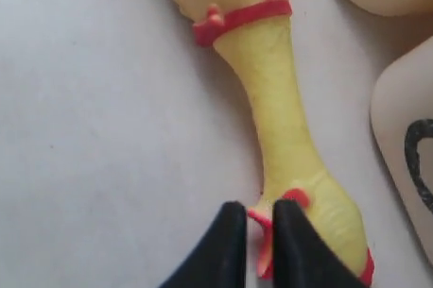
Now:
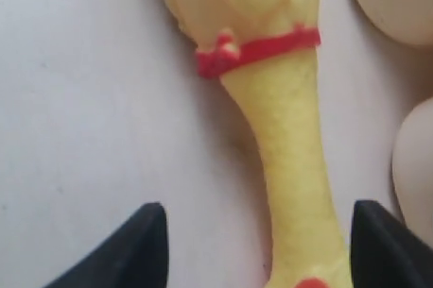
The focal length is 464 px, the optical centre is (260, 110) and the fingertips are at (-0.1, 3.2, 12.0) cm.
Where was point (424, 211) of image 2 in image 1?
[397, 146]
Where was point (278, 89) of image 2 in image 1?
[258, 47]
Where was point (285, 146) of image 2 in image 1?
[266, 91]
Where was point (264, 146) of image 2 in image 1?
[250, 92]
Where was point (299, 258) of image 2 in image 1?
[282, 174]
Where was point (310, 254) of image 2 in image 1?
[291, 171]
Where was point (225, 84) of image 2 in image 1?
[216, 48]
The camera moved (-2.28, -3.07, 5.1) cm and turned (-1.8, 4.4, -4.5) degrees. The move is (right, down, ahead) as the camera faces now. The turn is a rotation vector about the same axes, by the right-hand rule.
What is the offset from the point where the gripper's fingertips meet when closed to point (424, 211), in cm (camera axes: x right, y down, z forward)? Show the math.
Match in image 1: (397, 146)
Lens distortion: small
Without the rotation = (397, 146) rotated by (1.8, -4.4, 4.5) degrees = (356, 140)
Shift in y = 140 - 211 = -71 px
Pixels from centre = 140 - 110 = 30 px
Depth = (focal length * move down - pixels from centre * move ahead) / shift = (464 * (-3.07) - 30 * 5.1) / (-71) = (-1424.48 - 153) / (-71) = -1577.48 / (-71) = 22.2 cm
Right of the camera = (x - centre x) * depth / focal length = (424 - 260) * 22.2 / 464 = 7.8 cm
Down from the camera = (y - centre y) * depth / focal length = (211 - 110) * 22.2 / 464 = 4.8 cm
Offset = (right, down, depth) - fingertips = (7.8, 4.8, 22.2) - (-0.1, 3.2, 12.0) = (7.9, 1.6, 10.2) cm
Would the fingertips close on that exact spot? no
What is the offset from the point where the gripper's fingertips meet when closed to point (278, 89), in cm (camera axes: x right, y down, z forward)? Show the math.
Match in image 1: (258, 47)
Lens distortion: small
Without the rotation = (258, 47) rotated by (1.8, -4.4, 4.5) degrees = (228, 31)
Shift in y = 31 - 89 = -58 px
Pixels from centre = 31 - 110 = -79 px
Depth = (focal length * move down - pixels from centre * move ahead) / shift = (464 * (-3.07) - (-79) * 5.1) / (-58) = (-1424.48 - (-402.9)) / (-58) = -1021.58 / (-58) = 17.6 cm
Right of the camera = (x - centre x) * depth / focal length = (278 - 260) * 17.6 / 464 = 0.7 cm
Down from the camera = (y - centre y) * depth / focal length = (89 - 110) * 17.6 / 464 = -0.8 cm
Offset = (right, down, depth) - fingertips = (0.7, -0.8, 17.6) - (-0.1, 3.2, 12.0) = (0.8, -4.0, 5.6) cm
Would the fingertips close on that exact spot? no
